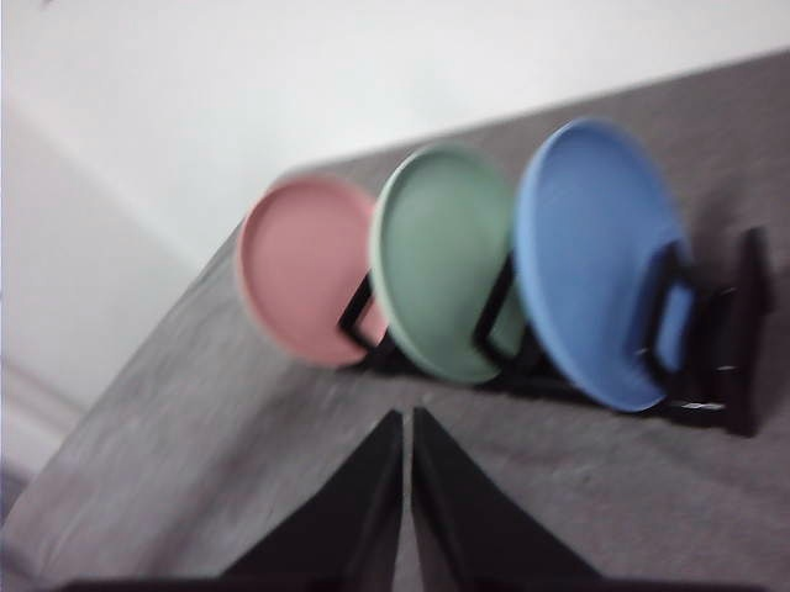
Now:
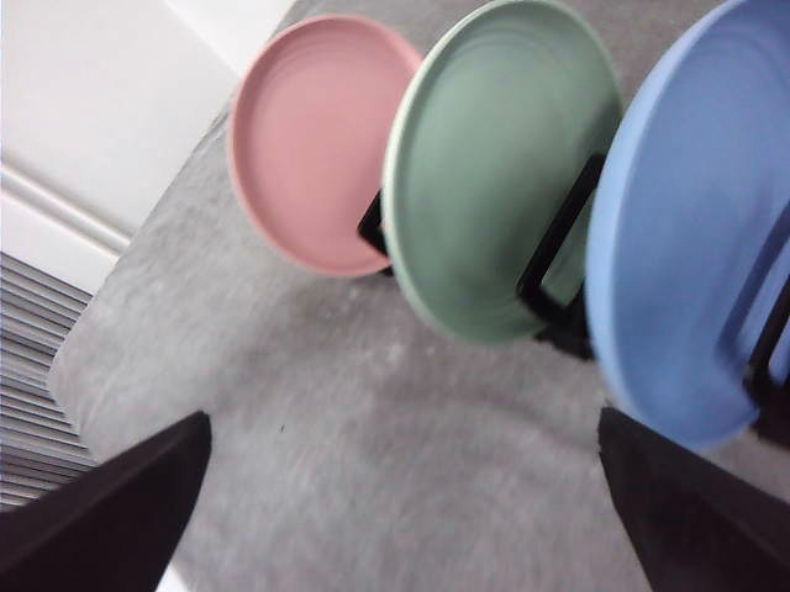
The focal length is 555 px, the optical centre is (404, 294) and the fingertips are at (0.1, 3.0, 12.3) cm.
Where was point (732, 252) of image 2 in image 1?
[617, 285]
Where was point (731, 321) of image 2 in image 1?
[628, 333]
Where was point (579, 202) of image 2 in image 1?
[508, 279]
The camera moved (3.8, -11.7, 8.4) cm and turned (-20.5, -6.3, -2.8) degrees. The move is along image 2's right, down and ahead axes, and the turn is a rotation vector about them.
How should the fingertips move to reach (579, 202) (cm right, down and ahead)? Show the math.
Same point in image 1: (508, 279)
Lens distortion: small
Corrected for the turn = (508, 279) rotated by (20.5, 6.3, 2.8) degrees = (590, 73)
Shift in y = 73 - 202 = -129 px
Pixels from centre = 73 - 294 = -221 px
Depth = (focal length * move down - pixels from centre * move ahead) / shift = (555 * (-11.7) - (-221) * 8.4) / (-129) = (-6493.5 - (-1856.4)) / (-129) = -4637.1 / (-129) = 35.9 cm
Right of the camera = (x - centre x) * depth / focal length = (579 - 404) * 35.9 / 555 = 11.3 cm
Down from the camera = (y - centre y) * depth / focal length = (202 - 294) * 35.9 / 555 = -6.0 cm
Offset = (right, down, depth) - fingertips = (11.3, -6.0, 35.9) - (0.1, 3.0, 12.3) = (11.2, -9.0, 23.6) cm
Would the fingertips close on that exact spot? no
